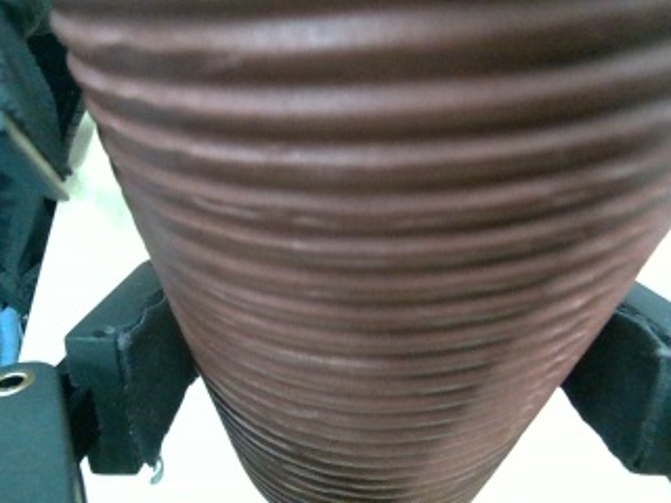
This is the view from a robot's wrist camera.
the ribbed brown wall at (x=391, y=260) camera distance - 0.04 meters
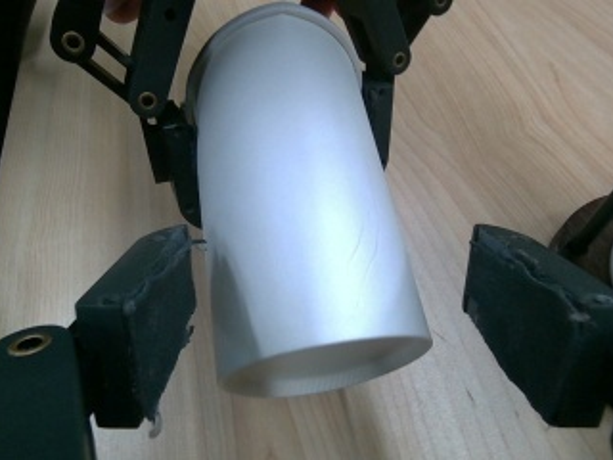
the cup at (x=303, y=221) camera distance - 0.09 meters
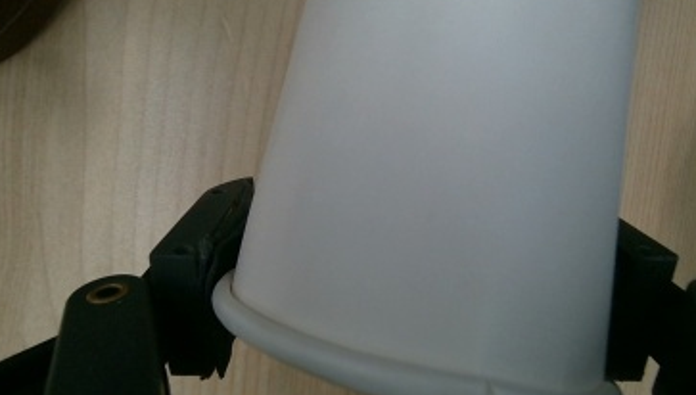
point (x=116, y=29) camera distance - 0.13 meters
